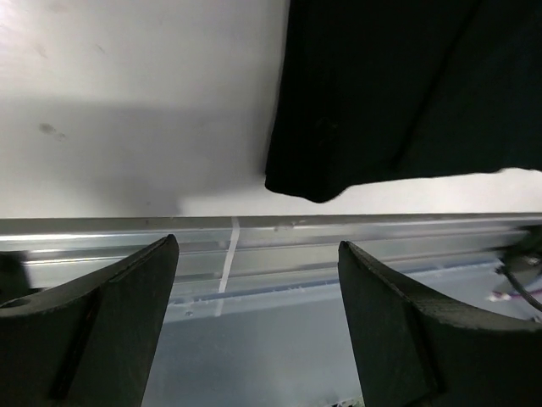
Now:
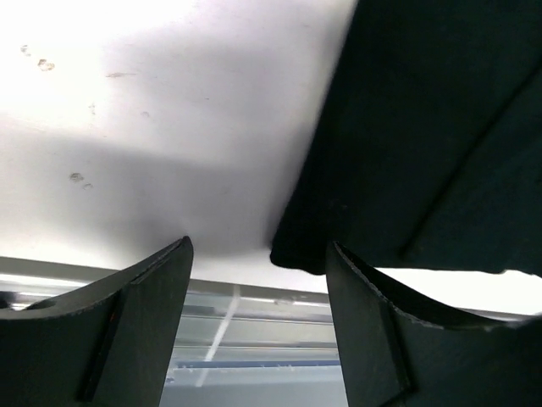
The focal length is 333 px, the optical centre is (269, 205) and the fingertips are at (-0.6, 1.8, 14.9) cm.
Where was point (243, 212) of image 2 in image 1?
[229, 142]
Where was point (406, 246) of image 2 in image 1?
[398, 155]
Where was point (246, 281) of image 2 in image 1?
[244, 210]
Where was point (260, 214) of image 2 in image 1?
[247, 144]
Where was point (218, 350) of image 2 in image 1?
[229, 281]
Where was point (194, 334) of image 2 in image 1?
[203, 269]
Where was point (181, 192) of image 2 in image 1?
[160, 132]
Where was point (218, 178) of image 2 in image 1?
[195, 111]
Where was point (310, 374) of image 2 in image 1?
[320, 293]
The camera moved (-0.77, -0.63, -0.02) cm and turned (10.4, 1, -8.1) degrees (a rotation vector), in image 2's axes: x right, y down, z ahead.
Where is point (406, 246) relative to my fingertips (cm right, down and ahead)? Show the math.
Match in image 1: (398, 155)
Lens distortion: small
Corrected for the turn = (398, 155) rotated by (-10.4, -1, 8.1) degrees = (392, 234)
Disparity in x = 392 - 406 = -14 px
Pixels from centre = 392 - 269 = 123 px
Depth = (focal length · move right - pixels from centre · move ahead) / disparity = (333 · (-0.77) - 123 · (-0.02)) / (-14) = (-256.41 - (-2.46)) / (-14) = -253.95 / (-14) = 18.1 cm
Right of the camera = (x - centre x) · depth / focal length = (406 - 269) · 18.1 / 333 = 7.4 cm
Down from the camera = (y - centre y) · depth / focal length = (246 - 205) · 18.1 / 333 = 2.2 cm
Offset = (right, down, depth) - fingertips = (7.4, 2.2, 18.1) - (-0.6, 1.8, 14.9) = (8.0, 0.4, 3.2) cm
Is that point where the fingertips would close? no
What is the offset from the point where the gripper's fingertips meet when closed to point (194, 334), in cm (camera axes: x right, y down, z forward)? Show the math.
Match in image 1: (203, 269)
Lens distortion: small
Corrected for the turn = (203, 269) rotated by (-10.4, -1, 8.1) degrees = (180, 324)
Disparity in x = 180 - 194 = -14 px
Pixels from centre = 180 - 269 = -89 px
Depth = (focal length · move right - pixels from centre · move ahead) / disparity = (333 · (-0.77) - (-89) · (-0.02)) / (-14) = (-256.41 - 1.78) / (-14) = -258.19 / (-14) = 18.4 cm
Right of the camera = (x - centre x) · depth / focal length = (194 - 269) · 18.4 / 333 = -4.1 cm
Down from the camera = (y - centre y) · depth / focal length = (334 - 205) · 18.4 / 333 = 7.1 cm
Offset = (right, down, depth) - fingertips = (-4.1, 7.1, 18.4) - (-0.6, 1.8, 14.9) = (-3.5, 5.3, 3.5) cm
Is that point where the fingertips would close? no
